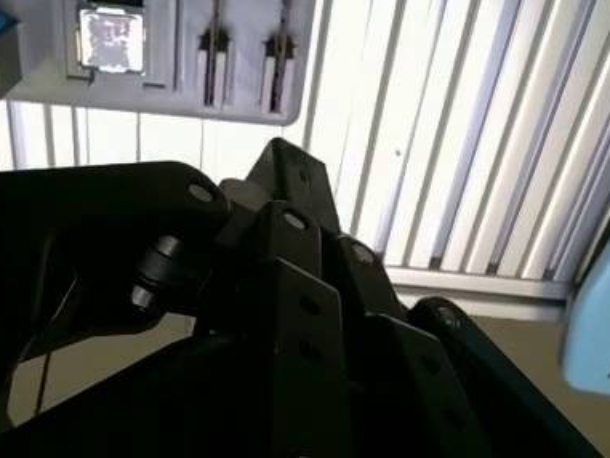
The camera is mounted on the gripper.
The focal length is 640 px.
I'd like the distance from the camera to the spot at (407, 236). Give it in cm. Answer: 42.5 centimeters
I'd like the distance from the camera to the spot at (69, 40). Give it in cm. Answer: 32.5 centimeters
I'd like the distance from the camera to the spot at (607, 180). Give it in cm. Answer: 40.6 centimeters
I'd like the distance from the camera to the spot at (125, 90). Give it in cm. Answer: 34.9 centimeters
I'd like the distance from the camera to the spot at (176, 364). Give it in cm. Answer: 8.1 centimeters
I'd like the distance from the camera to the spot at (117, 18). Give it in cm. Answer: 31.8 centimeters
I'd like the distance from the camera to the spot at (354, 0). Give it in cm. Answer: 33.7 centimeters
